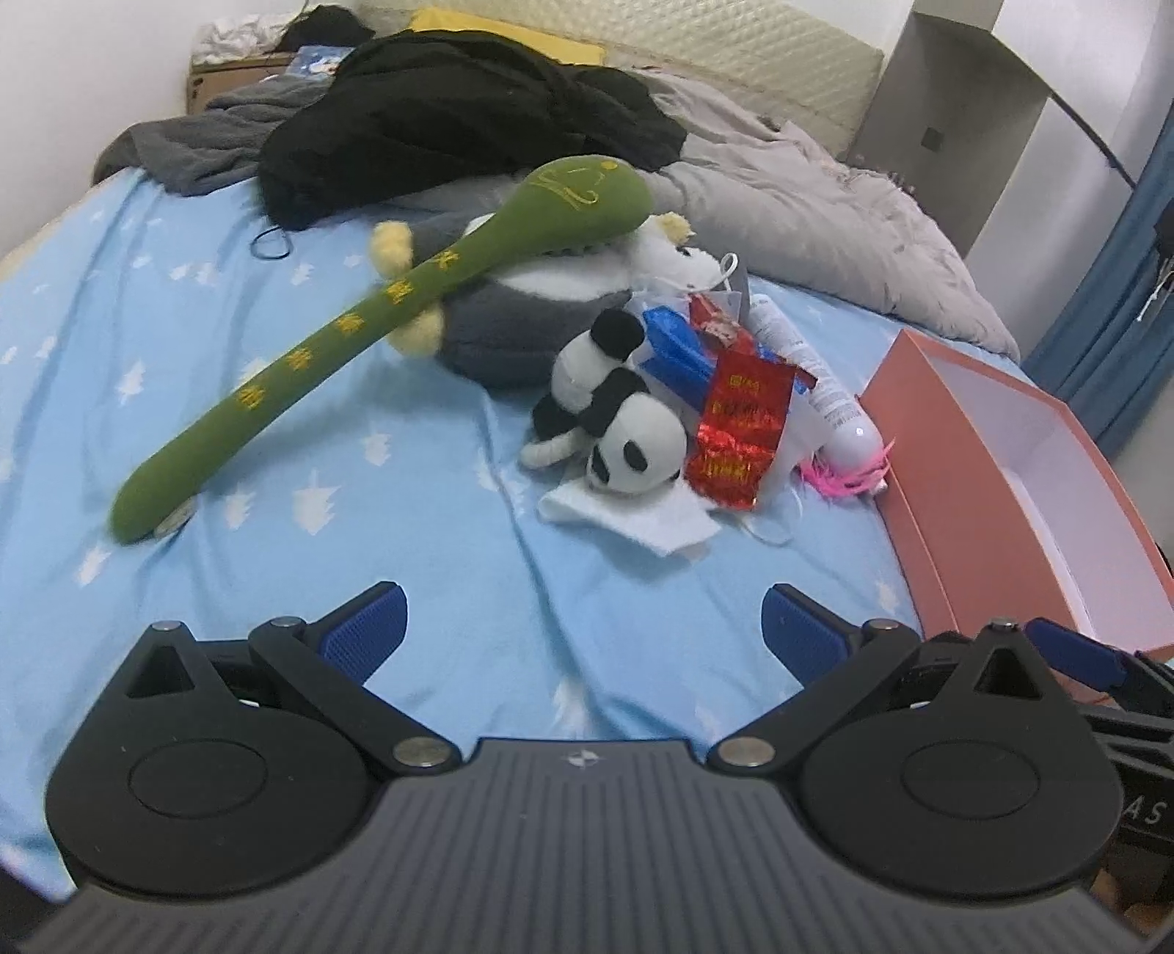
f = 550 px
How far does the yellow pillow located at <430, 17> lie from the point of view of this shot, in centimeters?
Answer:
Its depth is about 123.8 cm.
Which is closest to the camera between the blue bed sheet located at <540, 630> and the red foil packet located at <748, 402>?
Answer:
The blue bed sheet is closer to the camera.
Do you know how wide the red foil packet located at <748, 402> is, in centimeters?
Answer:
That'd be about 5.4 cm.
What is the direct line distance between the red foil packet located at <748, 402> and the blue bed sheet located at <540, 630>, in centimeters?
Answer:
Roughly 19.7 cm in a straight line.
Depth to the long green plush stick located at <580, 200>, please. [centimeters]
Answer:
I'd estimate 35.4 cm.
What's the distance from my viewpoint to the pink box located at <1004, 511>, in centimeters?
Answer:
The camera is 28.6 cm from the pink box located at <1004, 511>.
